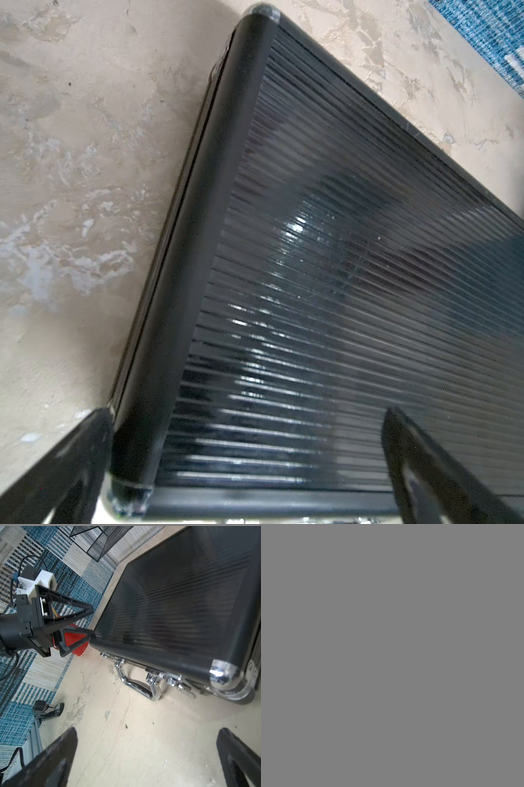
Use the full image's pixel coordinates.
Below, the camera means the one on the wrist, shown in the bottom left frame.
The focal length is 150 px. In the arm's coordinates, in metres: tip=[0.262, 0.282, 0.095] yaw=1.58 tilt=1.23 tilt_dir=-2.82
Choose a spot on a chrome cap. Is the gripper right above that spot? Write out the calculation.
Chrome cap: at (224, 673)
Spot straight below the gripper: (205, 751)
Gap right in the picture ≈ 0.051 m
Gap up in the picture ≈ 0.033 m
Picture right, in the arm's axes = (cos(yaw), sin(yaw)) = (cos(1.58), sin(1.58)) = (-0.009, 1.000)
Picture up, in the arm's axes = (-sin(yaw), cos(yaw)) = (-1.000, -0.009)
Move = gap right × picture right + gap up × picture up = 0.051 × (-0.009, 1.000) + 0.033 × (-1.000, -0.009) = (-0.033, 0.051) m
New position = tip + move = (0.262, 0.282) + (-0.033, 0.051) = (0.229, 0.333) m
Length of the move = √((-0.033)² + 0.051²) = 0.061 m
Lined up (within 0.02 m)? 0.061 ≥ 0.02, so no
